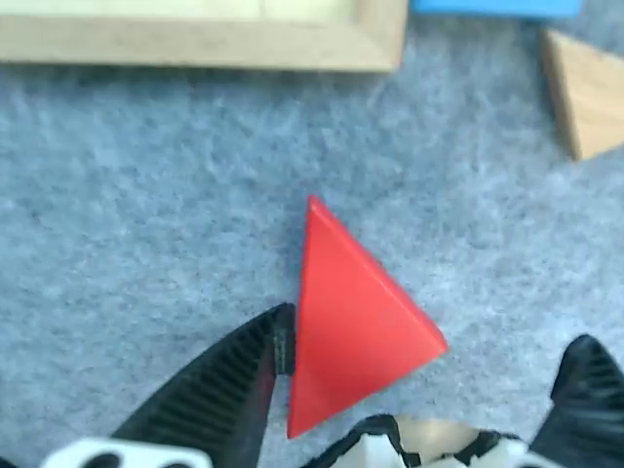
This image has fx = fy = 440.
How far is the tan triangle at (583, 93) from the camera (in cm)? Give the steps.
Physical span ≈ 2.7 cm
Opposite edges: (583, 43), (583, 159)
Span in the image = 159 − 43 = 116 px
Depth = focal length × physical span / span in the image = 440 × 2.7 / 116 = 10.2 cm
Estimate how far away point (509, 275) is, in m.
0.13
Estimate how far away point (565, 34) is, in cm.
10.0
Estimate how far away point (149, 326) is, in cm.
13.7
